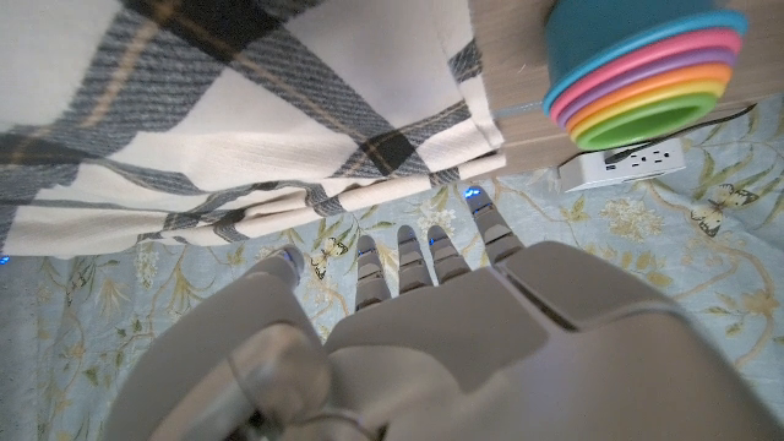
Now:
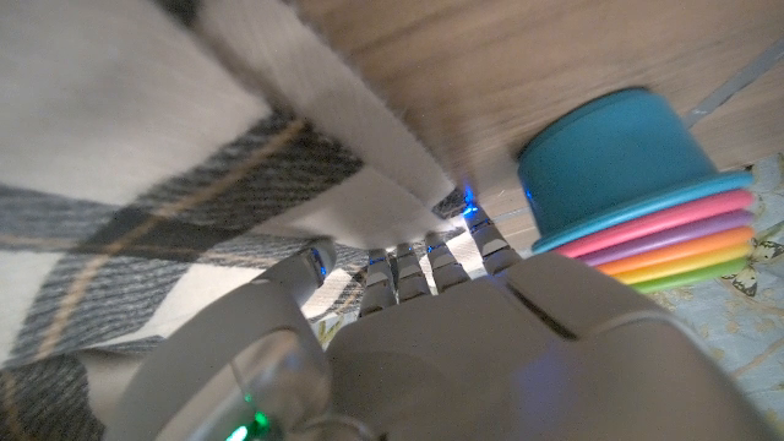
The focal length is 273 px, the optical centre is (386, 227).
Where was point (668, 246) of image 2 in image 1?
[657, 75]
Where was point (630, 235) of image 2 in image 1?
[628, 65]
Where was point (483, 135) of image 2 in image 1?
out of view
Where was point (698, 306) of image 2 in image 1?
[663, 241]
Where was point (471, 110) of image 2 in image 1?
out of view
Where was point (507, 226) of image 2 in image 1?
[516, 126]
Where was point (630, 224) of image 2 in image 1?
[631, 55]
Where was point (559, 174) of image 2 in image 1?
[580, 17]
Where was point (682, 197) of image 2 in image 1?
[683, 26]
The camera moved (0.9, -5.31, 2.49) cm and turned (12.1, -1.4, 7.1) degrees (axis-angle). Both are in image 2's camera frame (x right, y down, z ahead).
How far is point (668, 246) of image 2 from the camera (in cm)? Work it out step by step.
In image 1: (657, 75)
Lens distortion: small, but non-square pixels can throw off triangulation
Depth by eye ≈ 9.6 cm
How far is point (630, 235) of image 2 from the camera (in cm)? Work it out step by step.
In image 1: (628, 65)
Lens distortion: small, but non-square pixels can throw off triangulation
Depth by eye ≈ 10.1 cm
